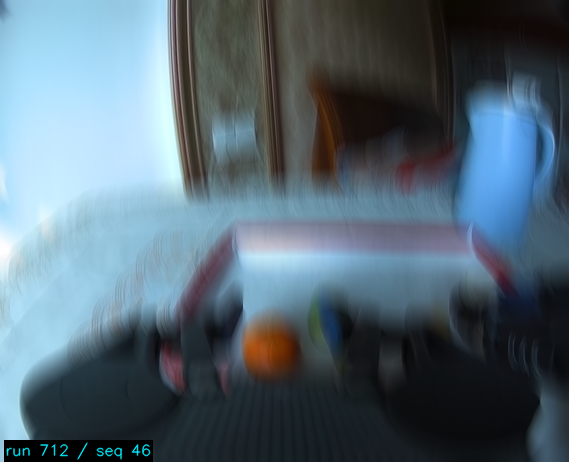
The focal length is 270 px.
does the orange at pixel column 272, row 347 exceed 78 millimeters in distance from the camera Yes.
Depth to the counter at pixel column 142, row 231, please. 432 millimeters.
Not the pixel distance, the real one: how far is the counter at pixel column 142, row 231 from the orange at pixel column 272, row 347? 364 millimeters.
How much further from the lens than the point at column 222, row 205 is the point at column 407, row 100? 1086 millimeters.
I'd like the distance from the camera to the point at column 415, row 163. 1179 millimeters.
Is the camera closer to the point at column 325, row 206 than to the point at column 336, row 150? Yes.
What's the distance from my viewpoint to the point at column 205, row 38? 694 millimeters.
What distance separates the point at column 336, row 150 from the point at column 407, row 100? 1021 millimeters.
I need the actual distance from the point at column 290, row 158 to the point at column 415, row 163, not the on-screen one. 627 millimeters.
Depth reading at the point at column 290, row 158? 1166 millimeters.
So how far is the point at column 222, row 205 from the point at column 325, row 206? 200 millimeters.
